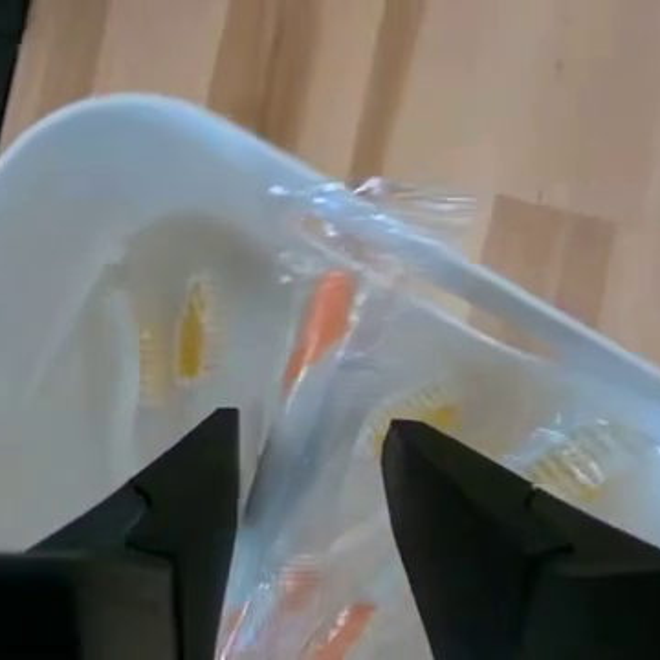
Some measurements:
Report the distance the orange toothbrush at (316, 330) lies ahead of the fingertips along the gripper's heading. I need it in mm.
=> 59 millimeters
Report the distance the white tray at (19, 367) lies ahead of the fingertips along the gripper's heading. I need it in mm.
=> 54 millimeters
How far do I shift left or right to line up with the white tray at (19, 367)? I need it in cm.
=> 7.6 centimeters to the left
